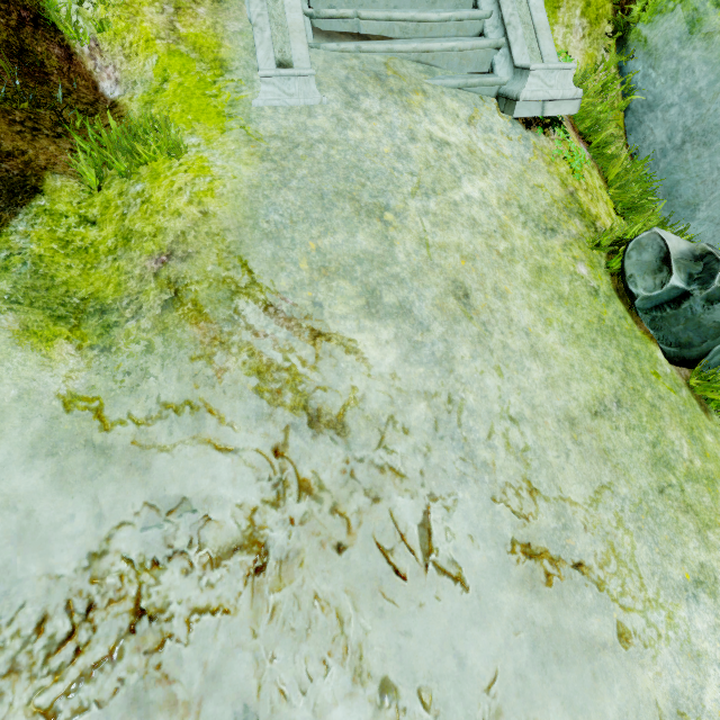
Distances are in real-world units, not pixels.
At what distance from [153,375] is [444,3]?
4945mm

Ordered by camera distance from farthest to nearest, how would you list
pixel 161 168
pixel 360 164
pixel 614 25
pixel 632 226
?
pixel 614 25
pixel 632 226
pixel 360 164
pixel 161 168

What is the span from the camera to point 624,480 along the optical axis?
2.77 m

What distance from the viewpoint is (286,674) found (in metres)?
1.98

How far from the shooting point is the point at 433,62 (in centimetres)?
380

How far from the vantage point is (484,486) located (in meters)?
2.40

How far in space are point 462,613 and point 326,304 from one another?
2.11 metres

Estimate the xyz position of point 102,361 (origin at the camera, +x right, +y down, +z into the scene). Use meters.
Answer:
(-1.63, 0.01, 2.28)

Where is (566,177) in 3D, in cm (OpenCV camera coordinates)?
(221, -196, 386)

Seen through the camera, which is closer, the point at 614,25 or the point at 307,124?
the point at 307,124

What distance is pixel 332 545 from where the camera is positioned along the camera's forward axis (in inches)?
84.4

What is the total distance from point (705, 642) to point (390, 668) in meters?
2.26

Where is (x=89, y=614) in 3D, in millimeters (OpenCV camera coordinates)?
(-1455, 1371, 1937)

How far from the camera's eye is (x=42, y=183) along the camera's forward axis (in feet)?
8.34

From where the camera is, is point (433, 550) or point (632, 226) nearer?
point (433, 550)

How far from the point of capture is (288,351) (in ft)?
7.87

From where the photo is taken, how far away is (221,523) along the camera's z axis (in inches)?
83.1

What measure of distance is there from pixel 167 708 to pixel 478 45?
589 centimetres

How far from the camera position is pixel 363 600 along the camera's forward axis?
2078 mm

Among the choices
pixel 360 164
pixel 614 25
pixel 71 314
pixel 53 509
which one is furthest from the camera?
pixel 614 25

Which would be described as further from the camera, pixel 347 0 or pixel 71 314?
pixel 347 0

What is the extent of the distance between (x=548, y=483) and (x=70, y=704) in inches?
119

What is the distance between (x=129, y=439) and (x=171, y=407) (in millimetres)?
293
